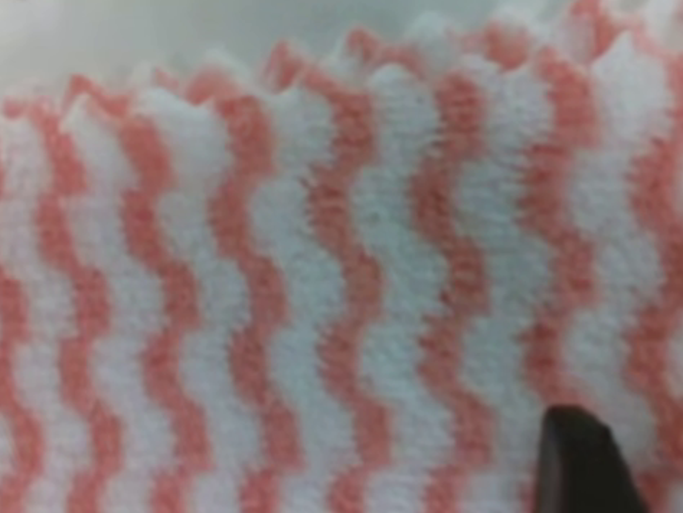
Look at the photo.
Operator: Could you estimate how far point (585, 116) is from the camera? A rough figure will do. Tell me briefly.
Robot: About 12 centimeters from the camera.
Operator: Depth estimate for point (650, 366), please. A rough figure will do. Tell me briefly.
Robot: About 12 centimeters from the camera.
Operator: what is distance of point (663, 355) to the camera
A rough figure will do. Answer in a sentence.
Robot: That's 12 centimeters.
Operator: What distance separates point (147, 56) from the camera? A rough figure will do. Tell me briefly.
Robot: Maybe 13 centimeters.
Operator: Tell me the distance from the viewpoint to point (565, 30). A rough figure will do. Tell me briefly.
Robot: About 12 centimeters from the camera.
